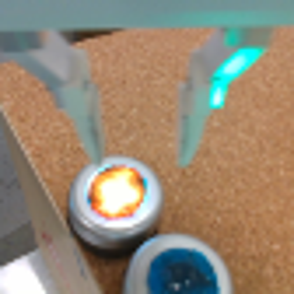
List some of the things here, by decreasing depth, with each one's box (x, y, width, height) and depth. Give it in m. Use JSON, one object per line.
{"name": "silver round container", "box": [70, 158, 91, 90], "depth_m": 0.243}
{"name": "silver round container", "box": [122, 234, 109, 60], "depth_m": 0.228}

